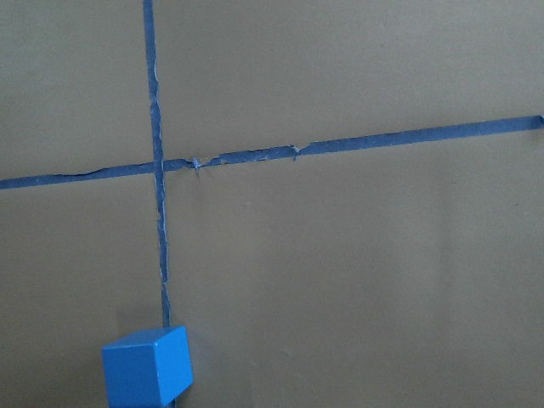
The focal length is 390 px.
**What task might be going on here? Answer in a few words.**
Moving a block on a taped surface

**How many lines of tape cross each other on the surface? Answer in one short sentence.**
Two lines of tape cross each other.

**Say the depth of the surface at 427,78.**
30.0 cm

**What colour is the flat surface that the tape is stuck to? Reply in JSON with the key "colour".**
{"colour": "grey"}

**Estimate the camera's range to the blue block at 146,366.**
29.5 cm

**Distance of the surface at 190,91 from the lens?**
35.0 cm

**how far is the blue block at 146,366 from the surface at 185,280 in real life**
7.6 cm

